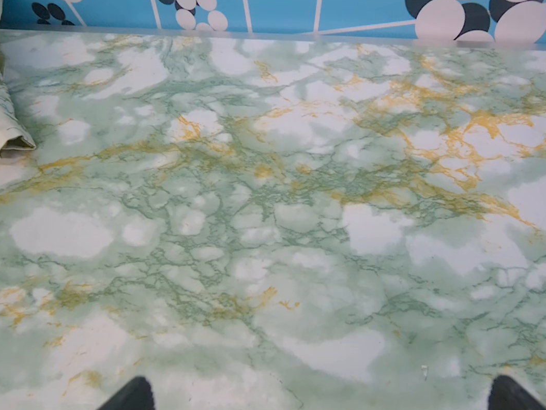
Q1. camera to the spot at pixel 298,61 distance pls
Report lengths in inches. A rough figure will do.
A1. approx. 14 in

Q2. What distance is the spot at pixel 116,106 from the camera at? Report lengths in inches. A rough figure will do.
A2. approx. 14 in

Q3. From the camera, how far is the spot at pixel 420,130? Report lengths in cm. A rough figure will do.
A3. approx. 30 cm

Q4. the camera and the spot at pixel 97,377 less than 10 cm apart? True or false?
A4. false

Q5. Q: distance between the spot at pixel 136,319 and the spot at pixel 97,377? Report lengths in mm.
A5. approx. 36 mm

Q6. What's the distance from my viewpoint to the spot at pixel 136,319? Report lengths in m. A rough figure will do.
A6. approx. 0.25 m

